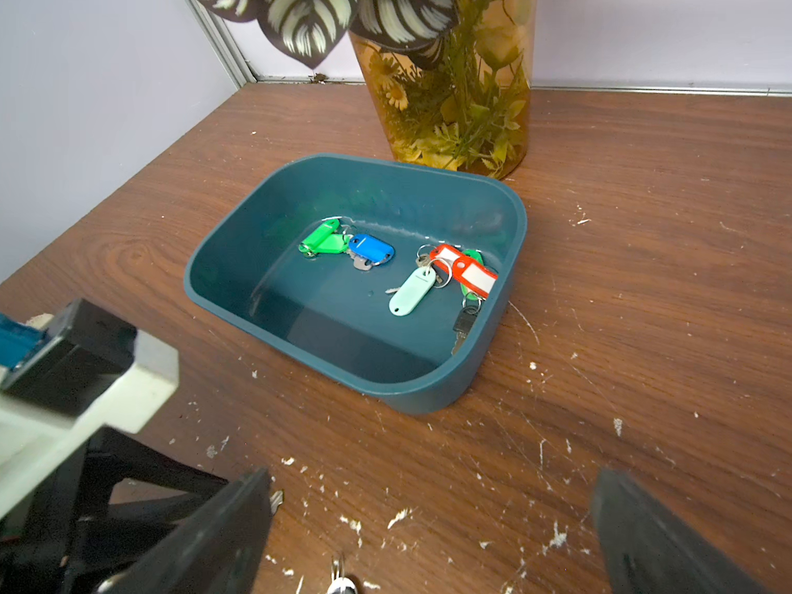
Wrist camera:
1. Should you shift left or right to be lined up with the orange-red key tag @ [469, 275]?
Right.
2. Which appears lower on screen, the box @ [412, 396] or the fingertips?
In the picture, the fingertips appear lower than the box @ [412, 396].
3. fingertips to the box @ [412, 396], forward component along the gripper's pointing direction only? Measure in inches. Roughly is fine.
3 in more.
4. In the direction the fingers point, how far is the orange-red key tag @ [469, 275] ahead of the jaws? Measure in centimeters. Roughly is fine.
The orange-red key tag @ [469, 275] is 20 cm ahead.
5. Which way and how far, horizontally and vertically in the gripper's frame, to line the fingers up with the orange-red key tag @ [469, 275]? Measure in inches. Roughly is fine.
To line the gripper up with the orange-red key tag @ [469, 275] in its own frame, it should move 2 in to the right and 1 in down.
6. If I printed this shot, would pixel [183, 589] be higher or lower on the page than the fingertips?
Pixel [183, 589] is lower in the shot.
